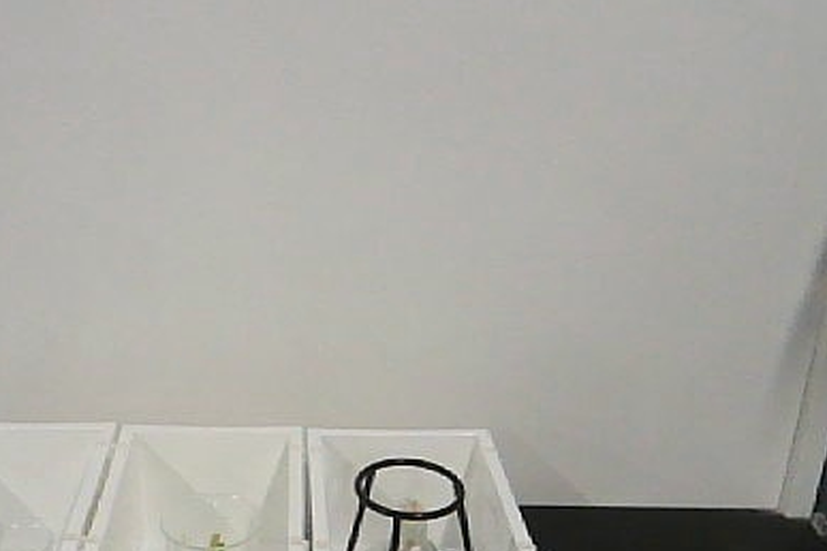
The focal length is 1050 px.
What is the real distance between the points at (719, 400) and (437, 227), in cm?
30.9
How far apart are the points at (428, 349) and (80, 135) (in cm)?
34.6
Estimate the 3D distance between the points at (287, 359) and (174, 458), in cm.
13.5
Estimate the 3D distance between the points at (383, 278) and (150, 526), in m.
0.296
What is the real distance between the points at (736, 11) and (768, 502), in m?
0.446
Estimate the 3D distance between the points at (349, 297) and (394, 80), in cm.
18.5
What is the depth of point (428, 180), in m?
0.862
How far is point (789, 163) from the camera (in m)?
0.857
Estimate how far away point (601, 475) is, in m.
0.971
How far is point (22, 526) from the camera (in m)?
0.920
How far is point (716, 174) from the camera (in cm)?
86.6
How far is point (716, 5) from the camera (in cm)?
80.9
